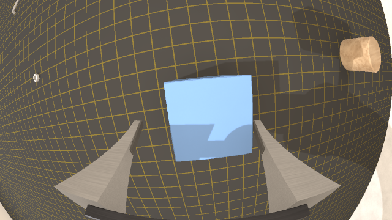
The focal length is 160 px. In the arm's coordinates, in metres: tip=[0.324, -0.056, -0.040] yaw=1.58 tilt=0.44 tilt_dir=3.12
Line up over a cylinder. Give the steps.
Cylinder: at (356, 56)
Going straight down, the gripper lands at: (196, 108)
Error right in the image ≈ 0.176 m
Error up in the image ≈ 0.064 m
Image right, in the arm's axes = (cos(yaw), sin(yaw)) = (cos(1.58), sin(1.58)) = (-0.009, 1.000)
Image up, in the arm's axes = (-sin(yaw), cos(yaw)) = (-1.000, -0.009)
Move = error right × image right + error up × image up = 0.176 × (-0.009, 1.000) + 0.064 × (-1.000, -0.009) = (-0.066, 0.175) m
Goal = tip + move = (0.324, -0.056) + (-0.066, 0.175) = (0.258, 0.119) m
Length of the move = √((-0.066)² + 0.175²) = 0.187 m
Lined up already (within 0.02 m)? 0.187 ≥ 0.02, so no
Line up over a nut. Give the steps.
Nut: at (36, 77)
Going straight down, the gripper lands at: (196, 108)
Error right in the image ≈ -0.206 m
Error up in the image ≈ 0.045 m
Image right, in the arm's axes = (cos(yaw), sin(yaw)) = (cos(1.58), sin(1.58)) = (-0.009, 1.000)
Image up, in the arm's axes = (-sin(yaw), cos(yaw)) = (-1.000, -0.009)
Move = error right × image right + error up × image up = -0.206 × (-0.009, 1.000) + 0.045 × (-1.000, -0.009) = (-0.043, -0.206) m
Goal = tip + move = (0.324, -0.056) + (-0.043, -0.206) = (0.281, -0.262) m
Length of the move = √((-0.043)² + (-0.206)²) = 0.210 m
Lined up already (within 0.02 m)? 0.210 ≥ 0.02, so no
